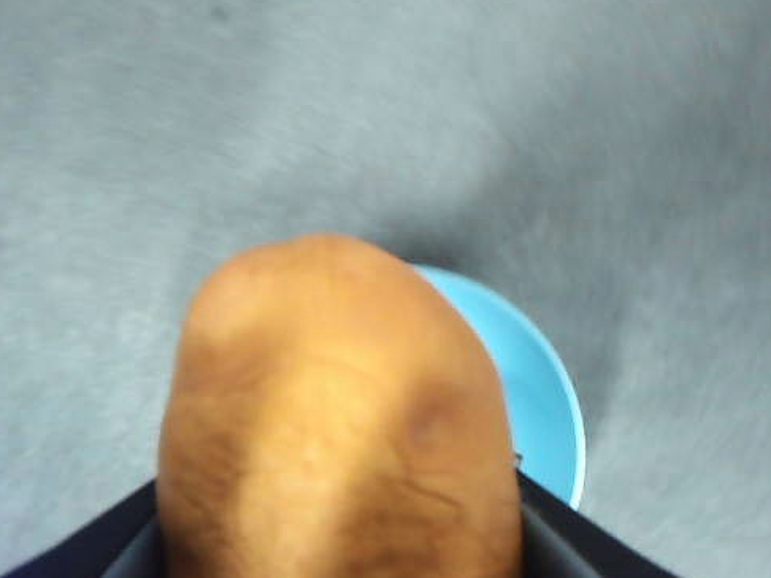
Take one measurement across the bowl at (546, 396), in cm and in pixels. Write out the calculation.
Physical size ~ 7.5 cm
Edges: (470, 280), (581, 491)
Size in the image = sqrt((581 - 470)**2 + (491 - 280)**2) = 238 px
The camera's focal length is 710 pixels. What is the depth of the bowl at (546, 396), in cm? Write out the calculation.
Depth = focal length * physical size / size in the image = 710 * 7.5 / 238 = 22.4 cm
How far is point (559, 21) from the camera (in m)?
0.279
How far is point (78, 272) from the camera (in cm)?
28.3
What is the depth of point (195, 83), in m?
0.281
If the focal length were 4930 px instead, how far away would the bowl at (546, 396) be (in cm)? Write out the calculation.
Depth = focal length * physical size / size in the image = 4930 * 7.5 / 238 = 155.4 cm
